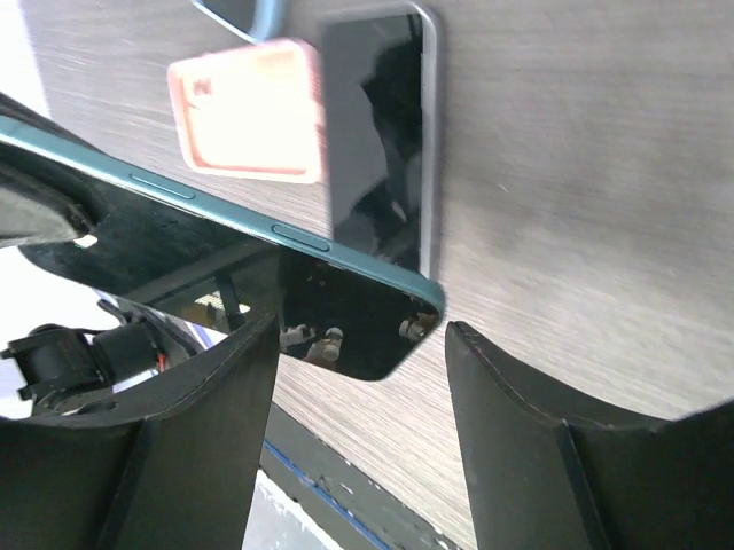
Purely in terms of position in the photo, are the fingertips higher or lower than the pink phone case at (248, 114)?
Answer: Lower
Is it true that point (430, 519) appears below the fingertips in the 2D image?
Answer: Yes
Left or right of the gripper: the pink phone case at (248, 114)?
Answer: Left
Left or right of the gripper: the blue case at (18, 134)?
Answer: Left
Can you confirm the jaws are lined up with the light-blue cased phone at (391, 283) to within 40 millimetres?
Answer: Yes
